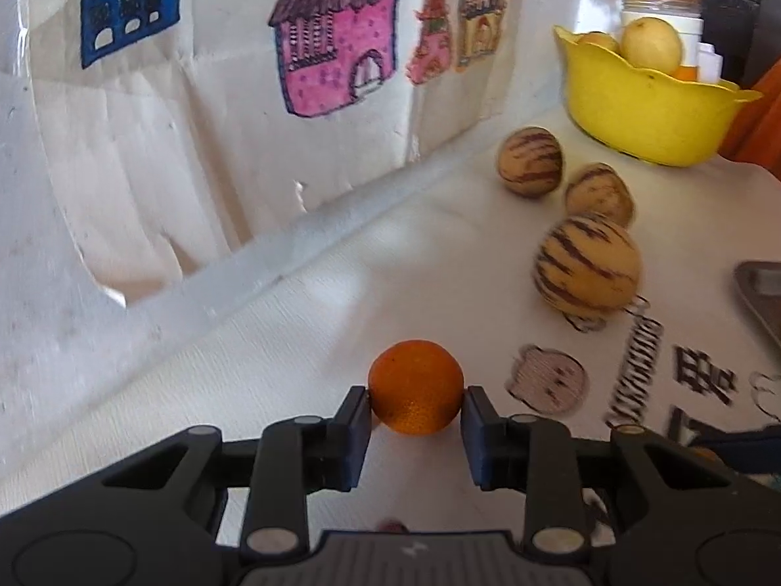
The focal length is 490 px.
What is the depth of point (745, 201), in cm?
39.2
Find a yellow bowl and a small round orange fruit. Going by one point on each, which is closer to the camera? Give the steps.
Yellow bowl: pixel (657, 117), depth ≈ 36.9 cm
Small round orange fruit: pixel (416, 382), depth ≈ 14.1 cm
Depths: 14.1 < 36.9
Closer to the camera: small round orange fruit
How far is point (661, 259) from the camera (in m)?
0.282
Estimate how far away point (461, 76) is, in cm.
29.0
